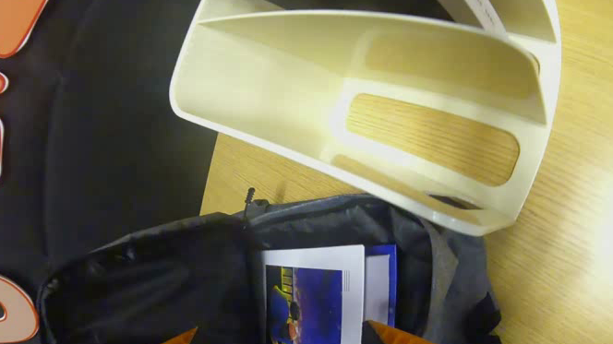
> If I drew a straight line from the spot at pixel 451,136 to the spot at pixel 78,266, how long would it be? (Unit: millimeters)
About 286 mm
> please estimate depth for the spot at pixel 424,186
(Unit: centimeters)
About 22.0 cm
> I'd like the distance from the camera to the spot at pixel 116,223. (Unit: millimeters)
About 419 mm
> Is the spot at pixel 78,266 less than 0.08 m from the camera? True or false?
False
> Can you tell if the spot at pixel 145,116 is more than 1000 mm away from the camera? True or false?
False
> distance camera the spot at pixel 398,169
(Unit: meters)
About 0.250 m
